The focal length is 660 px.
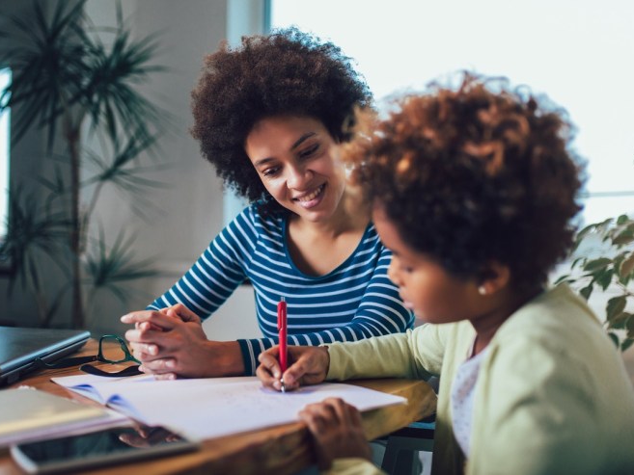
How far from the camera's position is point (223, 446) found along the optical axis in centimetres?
67

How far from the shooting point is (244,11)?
9.31ft

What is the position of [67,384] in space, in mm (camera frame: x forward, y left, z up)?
(966, 366, -216)

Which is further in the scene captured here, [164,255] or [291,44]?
[164,255]

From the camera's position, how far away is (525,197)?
0.73m

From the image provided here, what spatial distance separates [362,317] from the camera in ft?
4.26

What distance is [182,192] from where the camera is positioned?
2.91 metres

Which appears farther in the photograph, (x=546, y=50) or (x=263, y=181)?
(x=546, y=50)

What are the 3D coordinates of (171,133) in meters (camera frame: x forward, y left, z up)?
(2.93, 0.65, 0.46)

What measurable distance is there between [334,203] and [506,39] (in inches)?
44.5

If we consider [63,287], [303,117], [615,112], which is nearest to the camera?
[303,117]

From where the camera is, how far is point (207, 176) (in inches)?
111

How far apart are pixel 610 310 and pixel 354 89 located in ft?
2.59

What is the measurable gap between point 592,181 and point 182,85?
1.75 meters

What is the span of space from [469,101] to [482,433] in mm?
381

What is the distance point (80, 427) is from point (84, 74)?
247cm

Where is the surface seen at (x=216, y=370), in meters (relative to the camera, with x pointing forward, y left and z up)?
(1.03, 0.16, -0.21)

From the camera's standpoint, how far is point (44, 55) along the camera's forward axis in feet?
9.29

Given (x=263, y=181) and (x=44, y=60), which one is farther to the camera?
(x=44, y=60)

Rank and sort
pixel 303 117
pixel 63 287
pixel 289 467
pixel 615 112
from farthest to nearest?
pixel 63 287 > pixel 615 112 > pixel 303 117 > pixel 289 467

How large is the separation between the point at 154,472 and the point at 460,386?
0.45 m

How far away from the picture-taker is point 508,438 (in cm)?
67

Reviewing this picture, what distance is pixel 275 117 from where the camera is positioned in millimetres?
1476
